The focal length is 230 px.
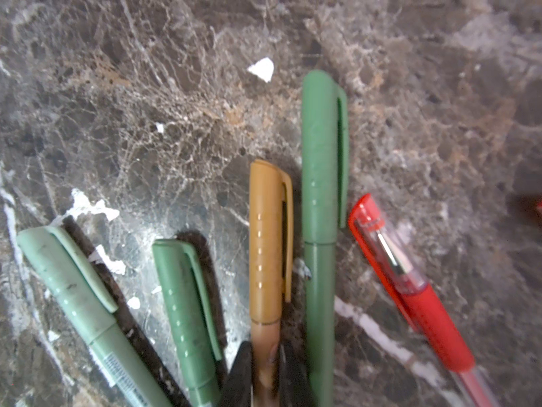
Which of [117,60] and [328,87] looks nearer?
[328,87]

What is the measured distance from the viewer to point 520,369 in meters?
0.088

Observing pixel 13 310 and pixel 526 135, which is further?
pixel 13 310

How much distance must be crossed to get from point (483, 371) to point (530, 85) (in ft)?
0.331

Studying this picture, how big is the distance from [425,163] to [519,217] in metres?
0.037

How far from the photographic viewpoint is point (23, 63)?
111mm

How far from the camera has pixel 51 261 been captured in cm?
10.0

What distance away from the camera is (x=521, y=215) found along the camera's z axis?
0.086m

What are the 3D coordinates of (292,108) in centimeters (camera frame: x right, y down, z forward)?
(0.9, -3.7, 9.5)

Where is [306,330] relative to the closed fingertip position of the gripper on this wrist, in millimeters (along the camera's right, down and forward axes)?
(19, 0, 3)

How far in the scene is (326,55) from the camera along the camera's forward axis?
0.093 meters

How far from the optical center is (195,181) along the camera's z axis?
0.102 m

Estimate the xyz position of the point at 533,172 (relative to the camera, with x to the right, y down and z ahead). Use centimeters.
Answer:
(9.5, -1.1, 8.5)

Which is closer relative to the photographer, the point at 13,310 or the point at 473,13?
the point at 473,13

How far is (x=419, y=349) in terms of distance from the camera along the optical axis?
0.303 ft

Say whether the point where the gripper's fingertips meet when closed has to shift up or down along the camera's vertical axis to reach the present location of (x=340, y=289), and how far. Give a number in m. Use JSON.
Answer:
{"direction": "up", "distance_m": 0.017}

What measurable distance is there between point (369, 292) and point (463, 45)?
0.094m

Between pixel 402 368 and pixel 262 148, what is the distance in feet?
0.333

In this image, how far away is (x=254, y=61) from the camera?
0.096m

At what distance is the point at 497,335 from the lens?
8.9 cm

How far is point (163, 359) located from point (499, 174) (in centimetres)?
15.8

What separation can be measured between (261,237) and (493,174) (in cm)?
8.9

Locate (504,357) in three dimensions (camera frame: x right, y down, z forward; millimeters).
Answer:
(88, 54, 88)

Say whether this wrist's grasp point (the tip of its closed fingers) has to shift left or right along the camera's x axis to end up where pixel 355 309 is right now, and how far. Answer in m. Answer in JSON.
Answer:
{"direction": "right", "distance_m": 0.038}

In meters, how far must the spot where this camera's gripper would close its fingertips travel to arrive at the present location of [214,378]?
0.027
